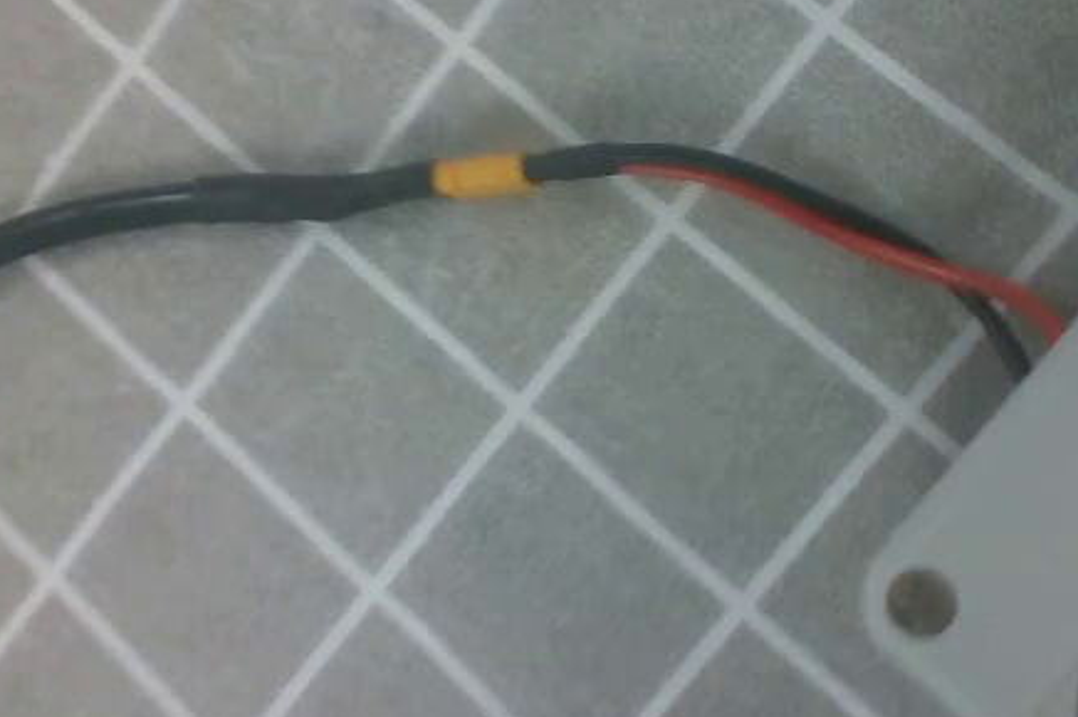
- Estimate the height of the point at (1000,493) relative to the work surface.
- 2.5 inches
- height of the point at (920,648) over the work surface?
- 2.6 inches
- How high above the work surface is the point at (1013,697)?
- 2.6 inches
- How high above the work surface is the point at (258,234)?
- 0.0 inches
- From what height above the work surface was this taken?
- 9.1 inches
